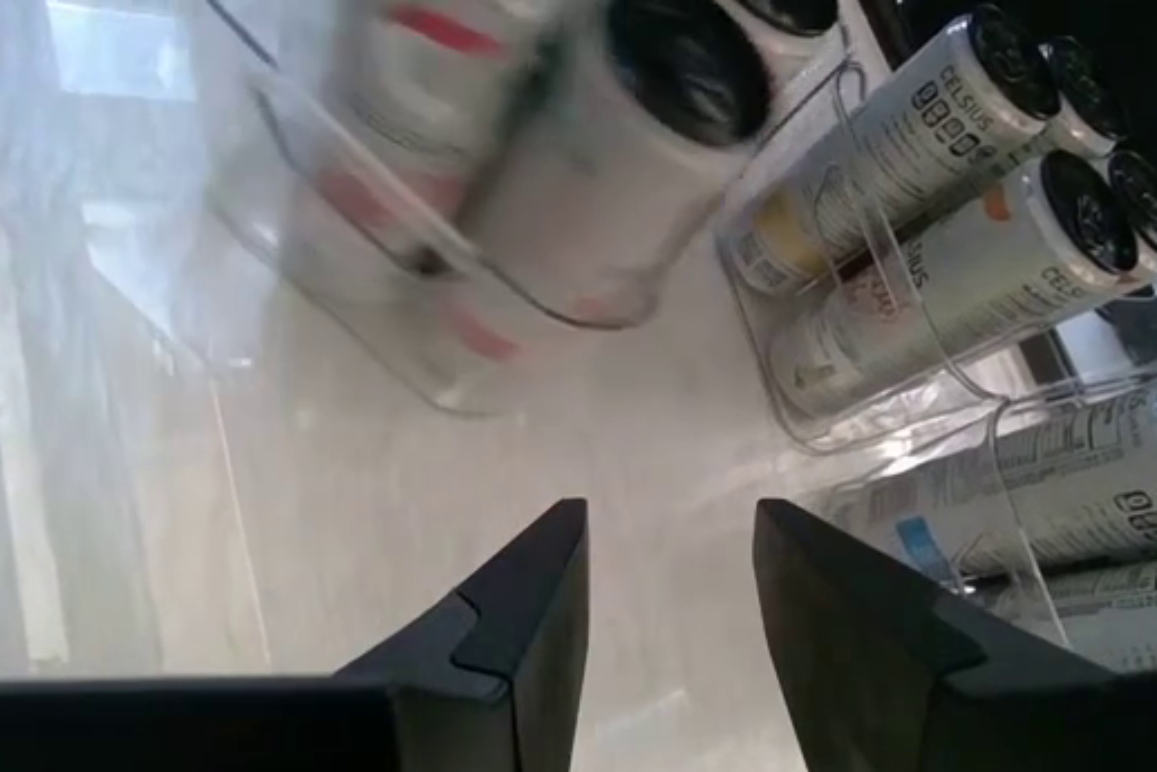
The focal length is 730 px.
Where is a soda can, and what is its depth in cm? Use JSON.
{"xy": [1133, 477], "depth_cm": 25.7}
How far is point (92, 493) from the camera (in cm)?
22.6
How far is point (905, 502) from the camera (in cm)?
33.2
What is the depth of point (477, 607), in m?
0.070
